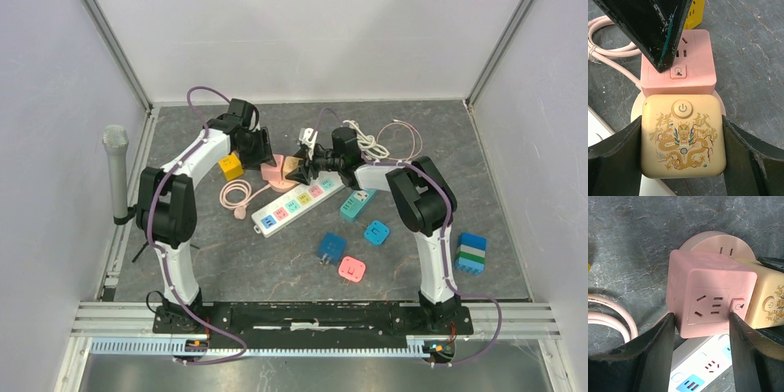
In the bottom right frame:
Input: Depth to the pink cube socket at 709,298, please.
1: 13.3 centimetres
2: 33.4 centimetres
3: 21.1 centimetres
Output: 1
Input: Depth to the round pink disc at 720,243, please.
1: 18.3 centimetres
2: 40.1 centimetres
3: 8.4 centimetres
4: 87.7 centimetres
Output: 1
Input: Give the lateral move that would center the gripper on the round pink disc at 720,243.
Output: 1.9 centimetres right
